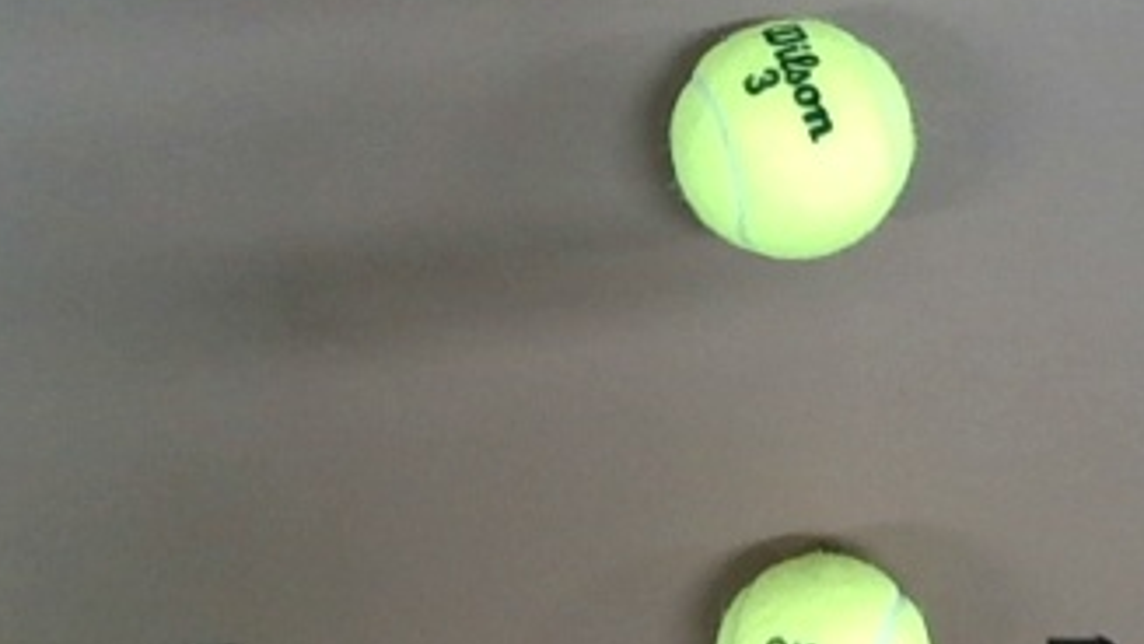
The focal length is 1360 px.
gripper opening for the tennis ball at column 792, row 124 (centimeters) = 6.4
